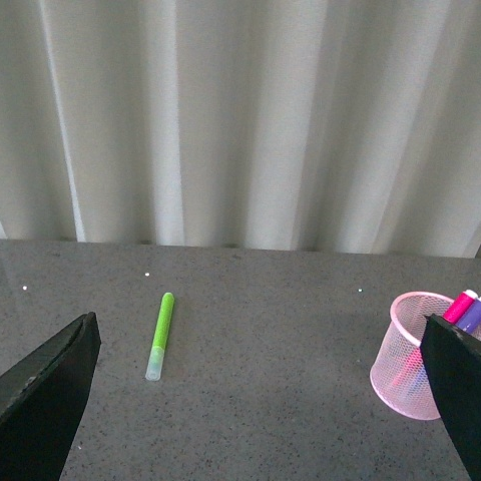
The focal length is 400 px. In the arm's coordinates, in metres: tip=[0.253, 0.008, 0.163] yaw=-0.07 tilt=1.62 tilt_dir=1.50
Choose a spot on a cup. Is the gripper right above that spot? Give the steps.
Cup: at (406, 363)
Going straight down, the gripper lands: below the picture
Offset right in the picture ≈ 0.174 m
Offset up in the picture ≈ 0.205 m
Picture right, in the arm's axes = (cos(yaw), sin(yaw)) = (cos(-0.07), sin(-0.07)) = (0.998, -0.070)
Picture up, in the arm's axes = (-sin(yaw), cos(yaw)) = (0.070, 0.998)
Move = offset right × picture right + offset up × picture up = 0.174 × (0.998, -0.070) + 0.205 × (0.070, 0.998) = (0.188, 0.192) m
Goal = tip + move = (0.253, 0.008) + (0.188, 0.192) = (0.441, 0.200) m
Distance to move = √(0.188² + 0.192²) = 0.269 m
Lined up (within 0.02 m)? 0.269 ≥ 0.02, so no
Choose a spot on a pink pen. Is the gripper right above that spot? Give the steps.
Pink pen: at (458, 306)
Going straight down, the gripper lands: below the picture
Offset right in the picture ≈ 0.205 m
Offset up in the picture ≈ 0.206 m
Picture right, in the arm's axes = (cos(yaw), sin(yaw)) = (cos(-0.07), sin(-0.07)) = (0.998, -0.070)
Picture up, in the arm's axes = (-sin(yaw), cos(yaw)) = (0.070, 0.998)
Move = offset right × picture right + offset up × picture up = 0.205 × (0.998, -0.070) + 0.206 × (0.070, 0.998) = (0.219, 0.191) m
Goal = tip + move = (0.253, 0.008) + (0.219, 0.191) = (0.472, 0.199) m
Distance to move = √(0.219² + 0.191²) = 0.291 m
Lined up (within 0.02 m)? 0.291 ≥ 0.02, so no
